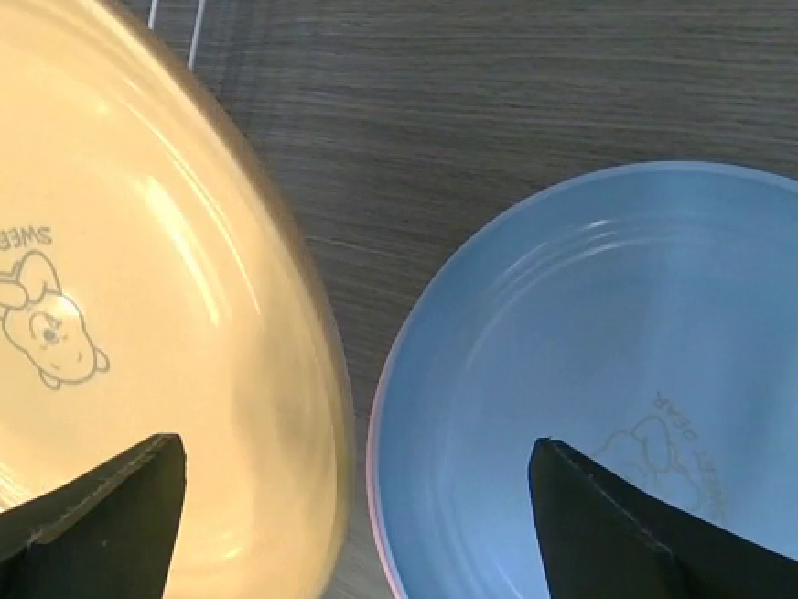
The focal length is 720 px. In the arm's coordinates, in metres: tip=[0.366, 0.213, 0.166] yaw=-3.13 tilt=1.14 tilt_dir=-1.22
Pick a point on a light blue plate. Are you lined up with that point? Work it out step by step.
Light blue plate: pixel (716, 328)
Where the gripper would land, going straight down: (353, 452)
Offset right in the image: about 0.049 m
Offset up in the image: about 0.042 m
Image right, in the arm's axes = (cos(yaw), sin(yaw)) = (cos(-3.13), sin(-3.13)) = (-1.000, -0.012)
Image up, in the arm's axes = (-sin(yaw), cos(yaw)) = (0.012, -1.000)
Move = offset right * image right + offset up * image up = 0.049 * (-1.000, -0.012) + 0.042 * (0.012, -1.000) = (-0.048, -0.043) m
Target = tip + move = (0.366, 0.213) + (-0.048, -0.043) = (0.318, 0.170) m
Distance to move = sqrt((-0.048)^2 + (-0.043)^2) = 0.064 m
Lined up (within 0.02 m)? 0.064 >= 0.02, so no
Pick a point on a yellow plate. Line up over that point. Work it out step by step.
Yellow plate: pixel (4, 169)
Where the gripper would land, going straight down: (353, 452)
Offset right in the image: about -0.070 m
Offset up in the image: about 0.064 m
Image right, in the arm's axes = (cos(yaw), sin(yaw)) = (cos(-3.13), sin(-3.13)) = (-1.000, -0.012)
Image up, in the arm's axes = (-sin(yaw), cos(yaw)) = (0.012, -1.000)
Move = offset right * image right + offset up * image up = -0.070 * (-1.000, -0.012) + 0.064 * (0.012, -1.000) = (0.071, -0.063) m
Target = tip + move = (0.366, 0.213) + (0.071, -0.063) = (0.437, 0.150) m
Distance to move = sqrt(0.071^2 + (-0.063)^2) = 0.095 m
Lined up before moving (within 0.02 m)? 0.095 >= 0.02, so no
